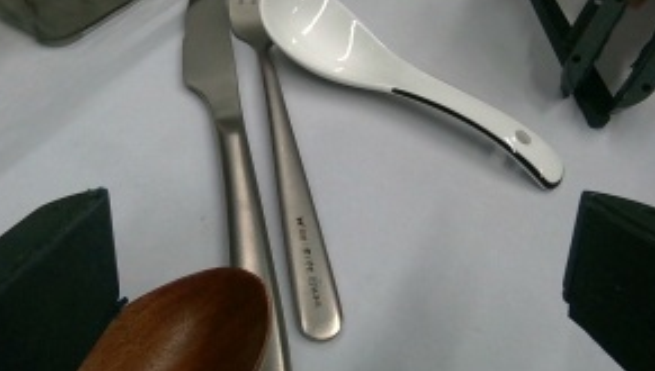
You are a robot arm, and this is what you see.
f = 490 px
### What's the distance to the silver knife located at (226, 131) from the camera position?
It's roughly 17.2 centimeters from the lens.

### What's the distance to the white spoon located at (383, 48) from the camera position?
It's roughly 20.3 centimeters from the lens.

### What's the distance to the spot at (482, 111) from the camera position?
It's roughly 18.5 centimeters from the lens.

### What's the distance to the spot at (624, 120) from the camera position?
It's roughly 21.5 centimeters from the lens.

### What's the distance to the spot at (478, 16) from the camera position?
It's roughly 25.1 centimeters from the lens.

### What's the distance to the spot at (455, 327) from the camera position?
It's roughly 14.5 centimeters from the lens.

